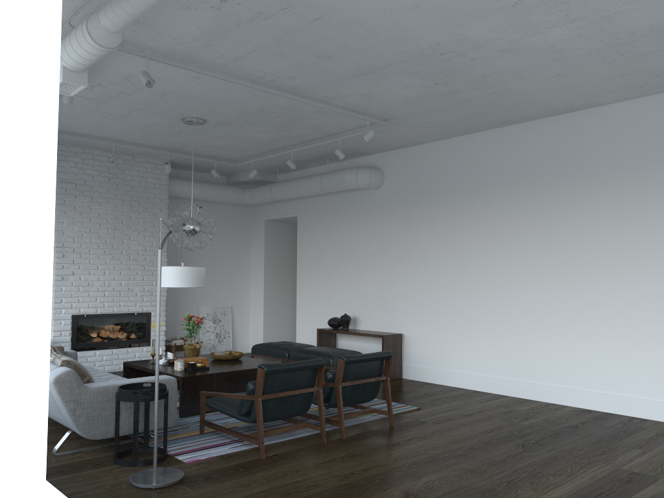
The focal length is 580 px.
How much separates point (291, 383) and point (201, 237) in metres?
2.56

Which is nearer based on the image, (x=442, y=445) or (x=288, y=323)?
(x=442, y=445)

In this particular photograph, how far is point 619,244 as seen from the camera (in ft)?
19.5

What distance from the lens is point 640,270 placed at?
19.0 ft

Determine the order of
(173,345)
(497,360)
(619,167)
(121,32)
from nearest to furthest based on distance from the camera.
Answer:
(121,32), (619,167), (497,360), (173,345)

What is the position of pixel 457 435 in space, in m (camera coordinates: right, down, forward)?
(1.09, 1.63, 5.02)

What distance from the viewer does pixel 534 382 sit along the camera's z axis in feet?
21.5

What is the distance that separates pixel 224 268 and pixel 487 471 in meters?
7.11

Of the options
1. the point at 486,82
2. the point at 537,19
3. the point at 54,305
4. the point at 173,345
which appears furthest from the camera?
the point at 173,345

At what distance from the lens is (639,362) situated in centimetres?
575

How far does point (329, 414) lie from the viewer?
5.75 m

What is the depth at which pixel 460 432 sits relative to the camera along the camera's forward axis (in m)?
5.11

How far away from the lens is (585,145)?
6241mm

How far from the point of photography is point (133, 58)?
490 cm

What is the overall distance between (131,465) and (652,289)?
500 centimetres

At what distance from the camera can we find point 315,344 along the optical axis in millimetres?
9337

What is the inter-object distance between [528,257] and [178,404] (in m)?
4.25

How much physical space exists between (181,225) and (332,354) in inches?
92.2

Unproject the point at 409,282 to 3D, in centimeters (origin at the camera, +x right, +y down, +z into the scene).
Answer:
(107, 46, 796)

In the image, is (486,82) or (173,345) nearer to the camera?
(486,82)

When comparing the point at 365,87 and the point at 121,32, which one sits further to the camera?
the point at 365,87

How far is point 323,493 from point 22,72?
9.43 ft

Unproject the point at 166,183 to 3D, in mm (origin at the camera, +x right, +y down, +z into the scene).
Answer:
(-2590, -1023, 9025)
